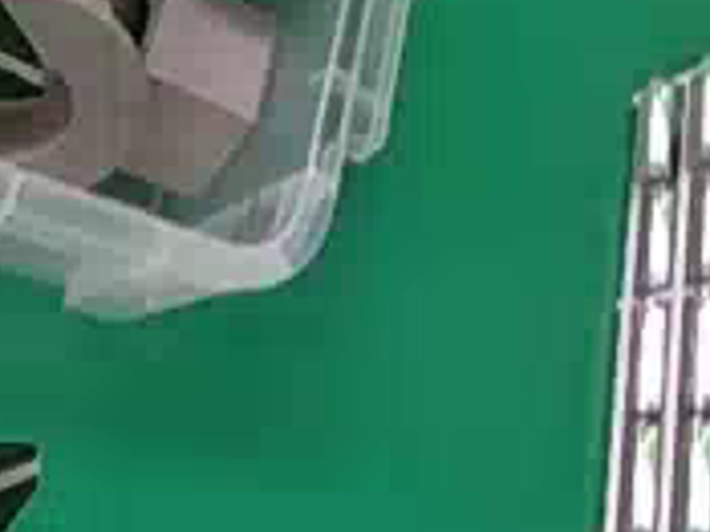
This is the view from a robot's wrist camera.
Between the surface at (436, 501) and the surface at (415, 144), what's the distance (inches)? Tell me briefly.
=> distance from the surface at (436, 501) to the surface at (415, 144) is roughly 8.3 inches
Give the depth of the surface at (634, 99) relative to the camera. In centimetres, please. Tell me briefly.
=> The range from the camera to the surface at (634, 99) is 64.3 centimetres.
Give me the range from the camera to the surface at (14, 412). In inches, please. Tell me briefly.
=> Relative to the camera, the surface at (14, 412) sits at a depth of 15.2 inches.
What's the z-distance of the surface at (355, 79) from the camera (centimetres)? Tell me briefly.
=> In camera coordinates, the surface at (355, 79) has a depth of 34.0 centimetres.
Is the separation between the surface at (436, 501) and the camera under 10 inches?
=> No.
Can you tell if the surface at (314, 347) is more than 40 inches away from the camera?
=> No.
